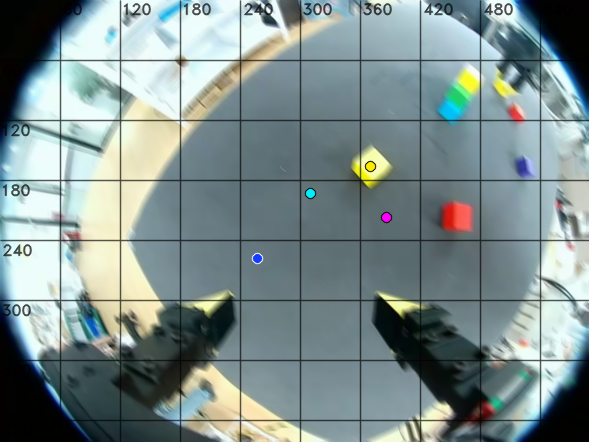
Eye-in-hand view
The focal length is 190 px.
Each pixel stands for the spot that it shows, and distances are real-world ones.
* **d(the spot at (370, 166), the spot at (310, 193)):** 3 inches.
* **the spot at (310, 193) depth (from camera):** 9 inches.
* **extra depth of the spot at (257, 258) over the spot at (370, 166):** 2 inches.
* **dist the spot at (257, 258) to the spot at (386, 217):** 7 inches.
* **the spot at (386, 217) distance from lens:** 9 inches.
